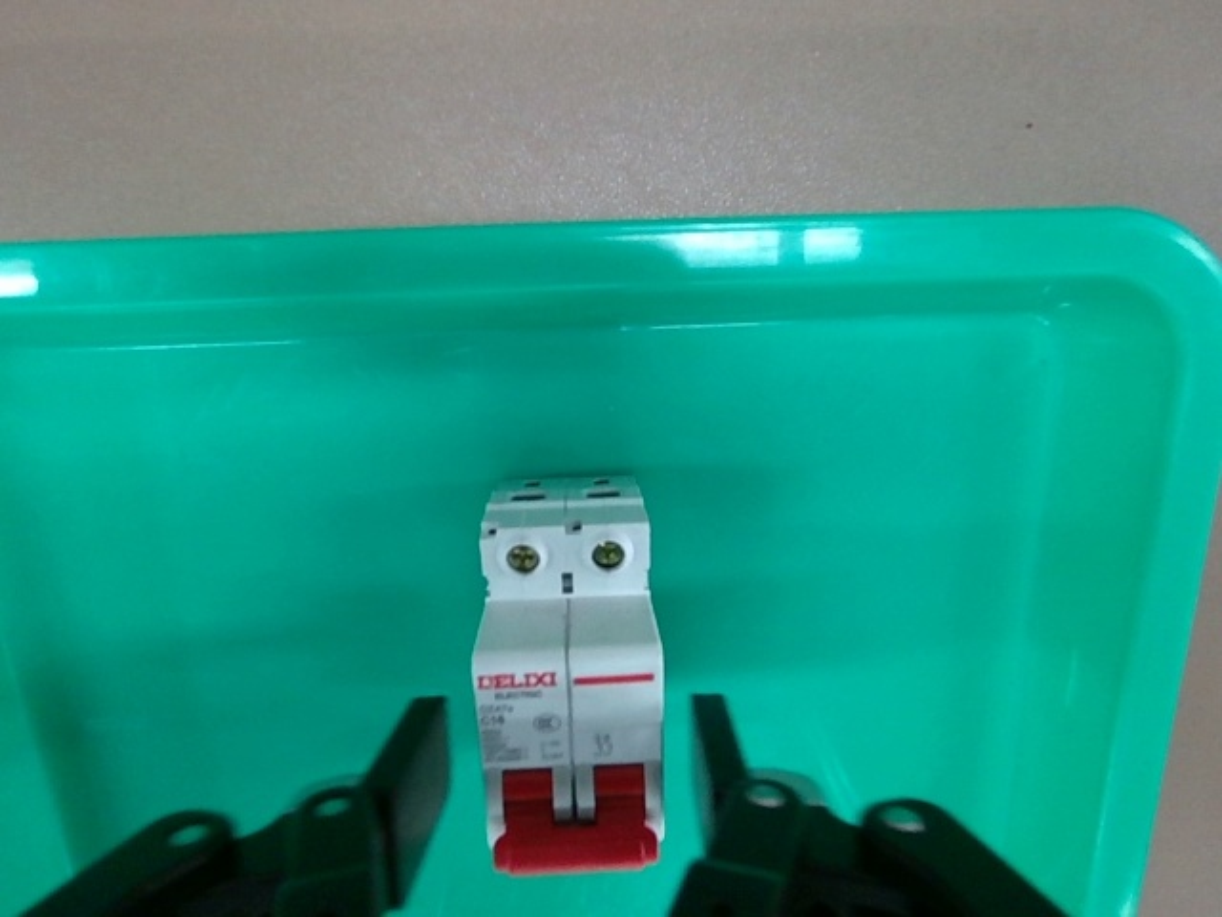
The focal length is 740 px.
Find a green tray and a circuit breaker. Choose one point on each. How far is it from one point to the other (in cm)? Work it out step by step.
Green tray: at (919, 440), depth ≈ 19.4 cm
Circuit breaker: at (566, 663), depth ≈ 14.2 cm
Difference in the image plane ≈ 10.0 cm
Depth difference = 19.4 − 14.2 = 5.2 cm
Straight-line distance = √(difference in the image plane² + depth difference²) = √(10.0² + 5.2²) = 11.3 cm
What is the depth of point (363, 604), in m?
0.200
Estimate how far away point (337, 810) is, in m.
0.112
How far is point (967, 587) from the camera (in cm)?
20.6
